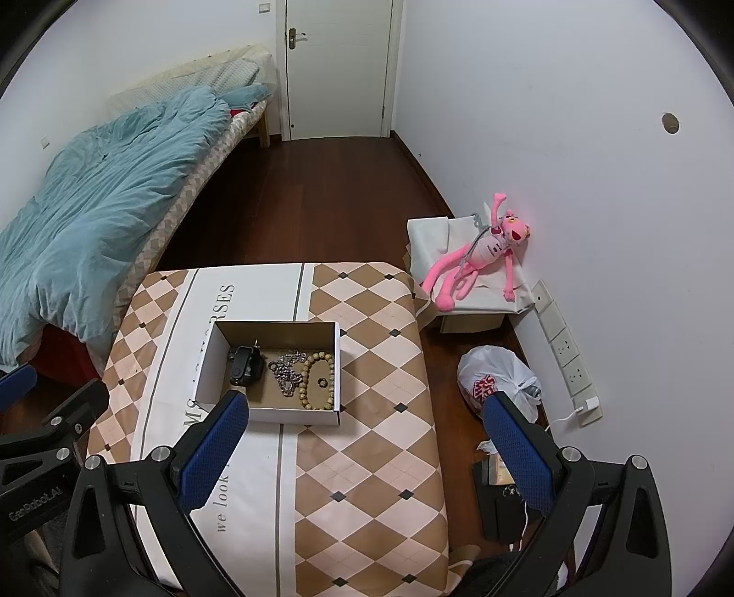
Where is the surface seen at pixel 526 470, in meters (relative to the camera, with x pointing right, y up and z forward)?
(0.052, -0.050, 0.069)

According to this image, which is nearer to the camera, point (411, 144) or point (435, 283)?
point (435, 283)

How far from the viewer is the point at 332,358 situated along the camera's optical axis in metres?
0.401

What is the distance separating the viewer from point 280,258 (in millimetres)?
1160

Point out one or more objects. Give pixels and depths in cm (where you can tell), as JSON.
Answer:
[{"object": "pink plush toy", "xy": [477, 253], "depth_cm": 84.2}, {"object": "white plastic bag", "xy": [498, 381], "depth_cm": 67.8}, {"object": "checked cloth", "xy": [376, 413], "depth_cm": 36.0}, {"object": "shallow cardboard box", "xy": [294, 416], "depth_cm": 30.8}, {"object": "wooden bead bracelet", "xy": [305, 381]}, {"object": "black watch", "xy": [243, 365], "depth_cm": 33.1}]

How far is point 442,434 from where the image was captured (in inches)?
29.69

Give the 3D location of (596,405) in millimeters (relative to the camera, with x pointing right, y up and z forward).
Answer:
(564, -227, 485)

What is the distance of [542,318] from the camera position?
729mm

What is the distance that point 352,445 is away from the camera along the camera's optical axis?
1.090ft

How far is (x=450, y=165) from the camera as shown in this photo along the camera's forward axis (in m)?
1.222

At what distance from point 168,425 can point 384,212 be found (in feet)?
4.396

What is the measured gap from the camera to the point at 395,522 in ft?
0.892

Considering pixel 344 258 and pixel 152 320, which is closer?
pixel 152 320

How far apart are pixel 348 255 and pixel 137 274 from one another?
0.839 meters

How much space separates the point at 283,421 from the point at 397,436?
148 mm

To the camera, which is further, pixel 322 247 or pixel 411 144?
pixel 411 144

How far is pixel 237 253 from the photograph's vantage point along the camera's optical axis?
117.2cm

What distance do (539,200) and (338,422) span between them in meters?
0.793
